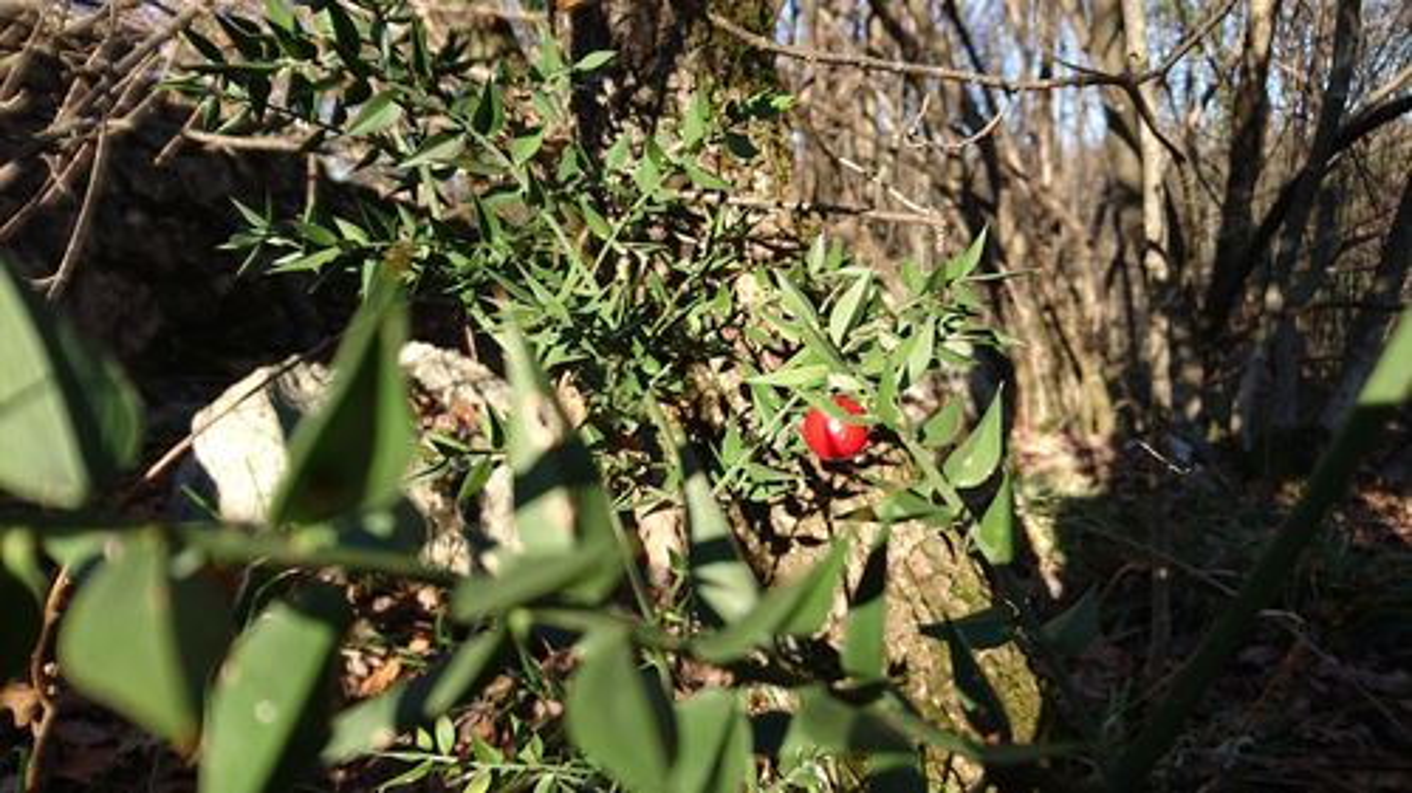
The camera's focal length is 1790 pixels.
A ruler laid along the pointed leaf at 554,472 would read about 29mm.
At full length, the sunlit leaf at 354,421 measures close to 23mm.
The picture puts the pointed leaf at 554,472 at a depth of 183mm.
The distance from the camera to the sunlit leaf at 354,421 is 166mm.
